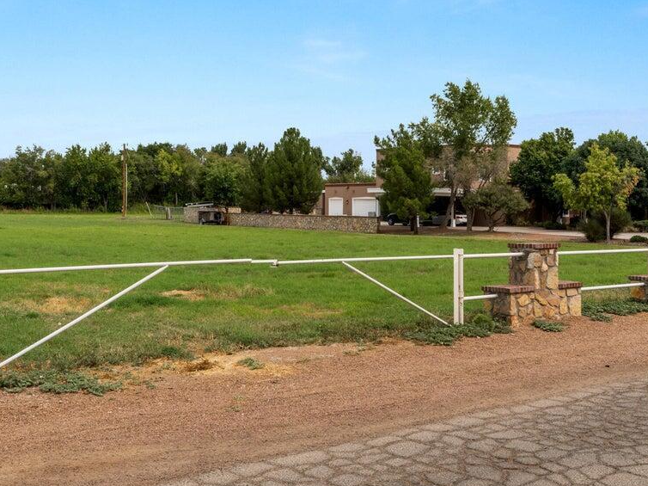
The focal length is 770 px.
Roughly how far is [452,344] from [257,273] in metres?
9.71

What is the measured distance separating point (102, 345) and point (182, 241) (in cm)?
2293

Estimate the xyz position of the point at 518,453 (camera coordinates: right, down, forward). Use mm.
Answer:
(1254, 1346, 4980)

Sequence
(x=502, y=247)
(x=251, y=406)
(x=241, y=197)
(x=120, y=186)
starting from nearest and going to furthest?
(x=251, y=406), (x=502, y=247), (x=241, y=197), (x=120, y=186)

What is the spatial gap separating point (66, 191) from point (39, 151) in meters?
5.58

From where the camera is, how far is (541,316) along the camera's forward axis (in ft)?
34.9

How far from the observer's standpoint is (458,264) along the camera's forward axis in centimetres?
969

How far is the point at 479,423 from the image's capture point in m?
5.73

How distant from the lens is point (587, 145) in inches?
1837

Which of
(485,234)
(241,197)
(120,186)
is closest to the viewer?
(485,234)

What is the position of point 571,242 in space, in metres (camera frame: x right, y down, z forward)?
(11.43, -0.02, 34.77)

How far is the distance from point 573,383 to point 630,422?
1435mm

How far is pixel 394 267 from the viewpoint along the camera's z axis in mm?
20554

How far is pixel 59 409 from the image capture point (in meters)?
6.45

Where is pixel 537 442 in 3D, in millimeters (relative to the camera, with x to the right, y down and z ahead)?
(1444, 1340, 5215)

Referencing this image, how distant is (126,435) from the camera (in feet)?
18.8

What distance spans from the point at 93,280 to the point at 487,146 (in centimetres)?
3392

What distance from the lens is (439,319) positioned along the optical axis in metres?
9.97

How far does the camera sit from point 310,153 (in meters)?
53.1

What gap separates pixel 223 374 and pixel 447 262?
15317mm

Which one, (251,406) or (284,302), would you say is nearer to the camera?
(251,406)

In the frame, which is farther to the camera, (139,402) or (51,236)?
(51,236)

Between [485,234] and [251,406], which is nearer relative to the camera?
[251,406]
